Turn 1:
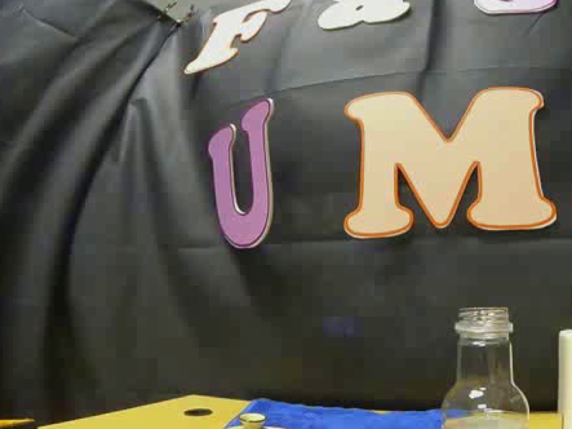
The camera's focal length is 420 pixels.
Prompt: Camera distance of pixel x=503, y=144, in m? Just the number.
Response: 0.675

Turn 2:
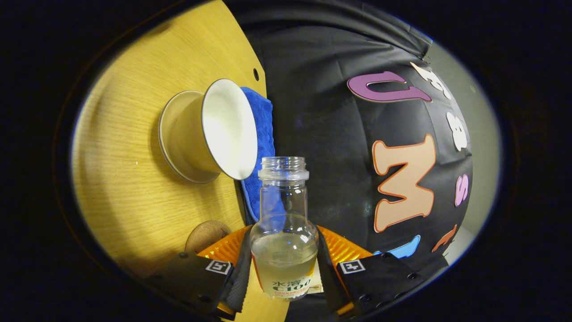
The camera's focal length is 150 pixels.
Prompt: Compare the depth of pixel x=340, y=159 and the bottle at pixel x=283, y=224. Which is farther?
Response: pixel x=340, y=159

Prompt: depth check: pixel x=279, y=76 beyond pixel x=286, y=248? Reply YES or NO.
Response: YES

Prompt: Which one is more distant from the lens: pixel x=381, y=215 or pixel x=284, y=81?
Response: pixel x=284, y=81

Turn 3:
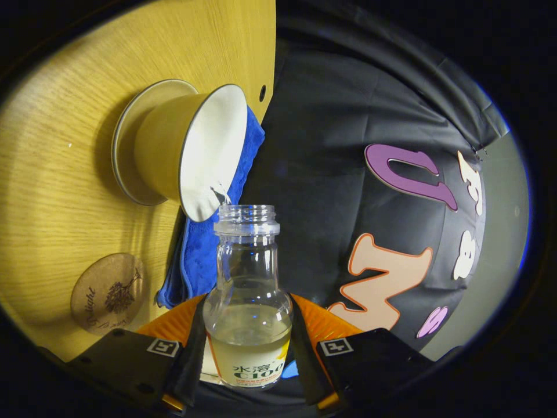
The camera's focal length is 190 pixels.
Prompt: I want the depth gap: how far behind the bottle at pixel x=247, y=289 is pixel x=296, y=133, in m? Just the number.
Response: 0.420

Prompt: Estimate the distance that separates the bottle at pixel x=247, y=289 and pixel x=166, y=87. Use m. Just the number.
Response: 0.154

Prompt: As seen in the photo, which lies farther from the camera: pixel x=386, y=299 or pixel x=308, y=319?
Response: pixel x=386, y=299

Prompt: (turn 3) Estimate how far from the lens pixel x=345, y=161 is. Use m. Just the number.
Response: 0.506

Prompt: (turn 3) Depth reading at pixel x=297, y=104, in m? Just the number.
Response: 0.536

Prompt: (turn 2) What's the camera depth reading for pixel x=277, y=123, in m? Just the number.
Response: 0.520

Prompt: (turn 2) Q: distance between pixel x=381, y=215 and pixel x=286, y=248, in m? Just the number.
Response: 0.502

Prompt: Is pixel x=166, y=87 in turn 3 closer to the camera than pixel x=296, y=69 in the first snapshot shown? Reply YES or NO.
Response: YES

